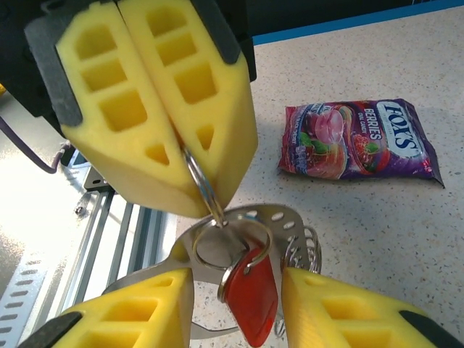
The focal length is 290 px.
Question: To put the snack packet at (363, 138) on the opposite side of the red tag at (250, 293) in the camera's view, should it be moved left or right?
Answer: left

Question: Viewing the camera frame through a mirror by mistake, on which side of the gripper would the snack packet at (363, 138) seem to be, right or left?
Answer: left

